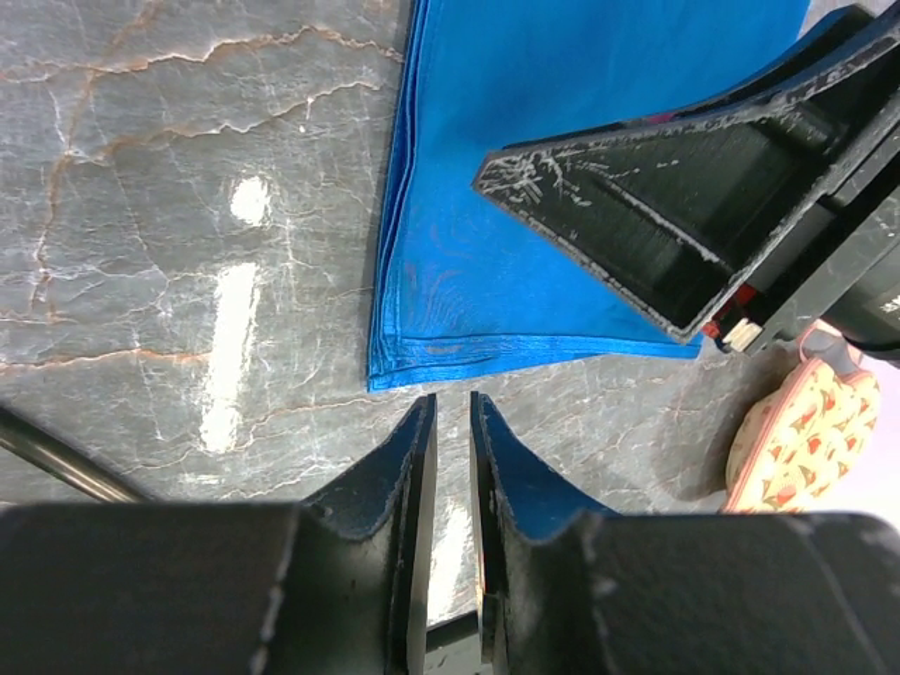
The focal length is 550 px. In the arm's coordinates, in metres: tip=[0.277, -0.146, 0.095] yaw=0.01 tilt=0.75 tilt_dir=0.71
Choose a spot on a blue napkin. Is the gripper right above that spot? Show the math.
Blue napkin: at (476, 298)
Spot straight below the gripper: (323, 312)
Error right in the picture ≈ 0.073 m
Error up in the picture ≈ -0.010 m (as if seen from straight overhead; perspective puts the point's pixel above the landing spot)
Picture right, in the arm's axes = (cos(yaw), sin(yaw)) = (cos(0.01), sin(0.01)) = (1.000, 0.010)
Picture up, in the arm's axes = (-sin(yaw), cos(yaw)) = (-0.010, 1.000)
Move = error right × picture right + error up × picture up = 0.073 × (1.000, 0.010) + (-0.010) × (-0.010, 1.000) = (0.073, -0.009) m
New position = tip + move = (0.277, -0.146) + (0.073, -0.009) = (0.350, -0.155) m
Length of the move = √(0.073² + (-0.009)²) = 0.074 m
Lined up (within 0.02 m)? 0.074 ≥ 0.02, so no
